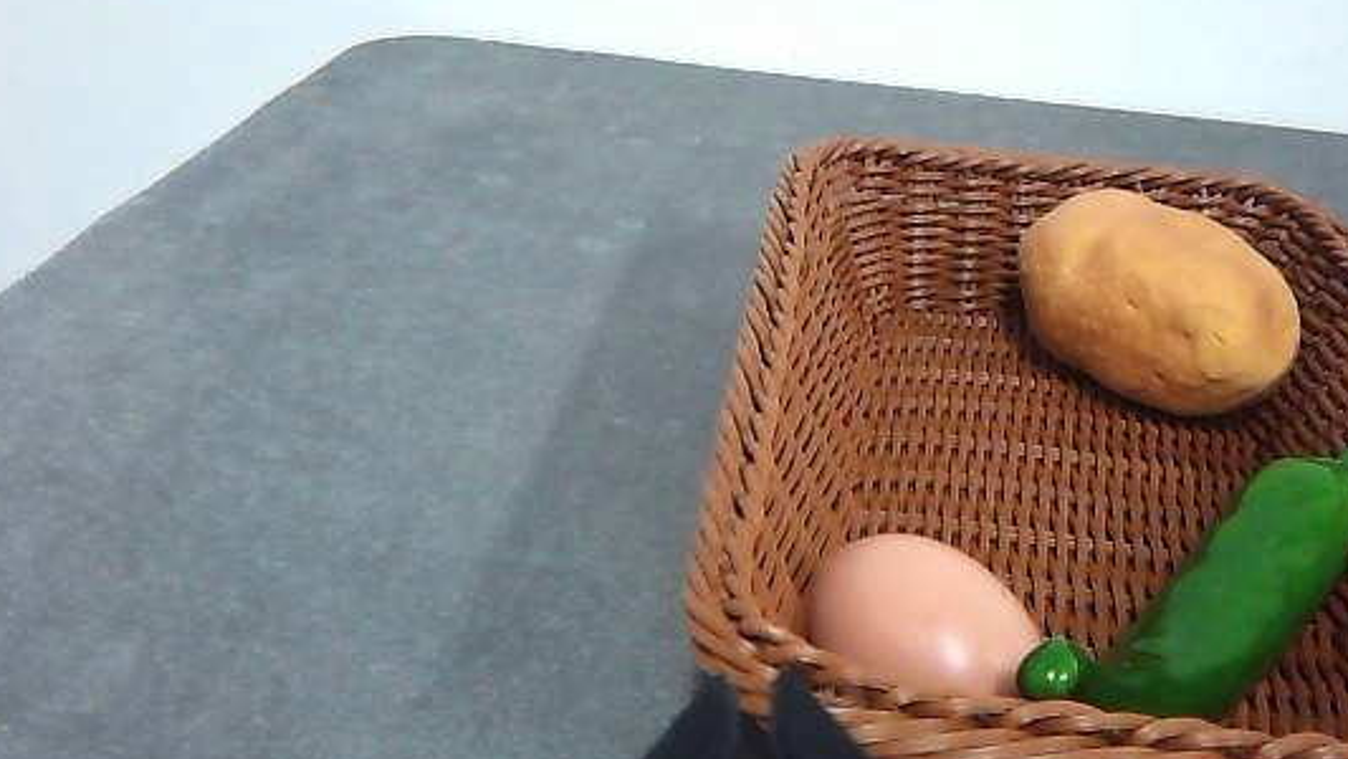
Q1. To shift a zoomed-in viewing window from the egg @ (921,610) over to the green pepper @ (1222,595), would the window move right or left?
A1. right

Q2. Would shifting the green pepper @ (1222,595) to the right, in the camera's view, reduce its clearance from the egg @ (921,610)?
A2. no

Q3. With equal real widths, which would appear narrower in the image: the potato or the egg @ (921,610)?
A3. the potato

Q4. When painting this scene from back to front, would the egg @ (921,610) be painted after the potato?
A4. yes

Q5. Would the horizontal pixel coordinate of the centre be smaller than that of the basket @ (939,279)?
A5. yes

